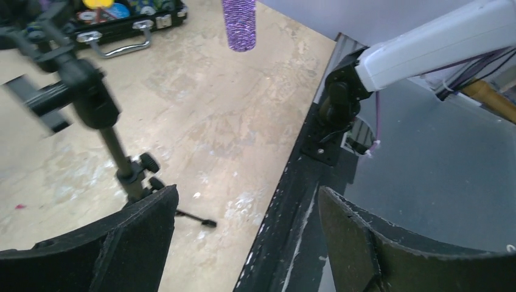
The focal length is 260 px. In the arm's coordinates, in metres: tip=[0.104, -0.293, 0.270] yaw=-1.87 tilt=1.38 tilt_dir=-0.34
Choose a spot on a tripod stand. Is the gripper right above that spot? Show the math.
Tripod stand: at (80, 90)
Where the gripper would land: (211, 257)
Error right in the picture ≈ -0.090 m
Error up in the picture ≈ 0.033 m
Picture right, in the arm's axes = (cos(yaw), sin(yaw)) = (cos(-1.87), sin(-1.87)) = (-0.295, -0.956)
Picture up, in the arm's axes = (-sin(yaw), cos(yaw)) = (0.956, -0.295)
Move = error right * picture right + error up * picture up = -0.090 * (-0.295, -0.956) + 0.033 * (0.956, -0.295) = (0.058, 0.076) m
New position = tip + move = (0.104, -0.293) + (0.058, 0.076) = (0.162, -0.217) m
Distance to move = sqrt(0.058^2 + 0.076^2) = 0.096 m
Lined up (within 0.02 m)? 0.096 >= 0.02, so no
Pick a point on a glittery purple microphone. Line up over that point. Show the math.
Glittery purple microphone: at (244, 28)
Where the gripper would land: (211, 257)
Error right in the picture ≈ 0.000 m
Error up in the picture ≈ 0.224 m
Picture right, in the arm's axes = (cos(yaw), sin(yaw)) = (cos(-1.87), sin(-1.87)) = (-0.295, -0.956)
Picture up, in the arm's axes = (-sin(yaw), cos(yaw)) = (0.956, -0.295)
Move = error right * picture right + error up * picture up = 0.000 * (-0.295, -0.956) + 0.224 * (0.956, -0.295) = (0.214, -0.066) m
New position = tip + move = (0.104, -0.293) + (0.214, -0.066) = (0.318, -0.359) m
Distance to move = sqrt(0.214^2 + (-0.066)^2) = 0.224 m
Lined up before the move (within 0.02 m)? 0.224 >= 0.02, so no
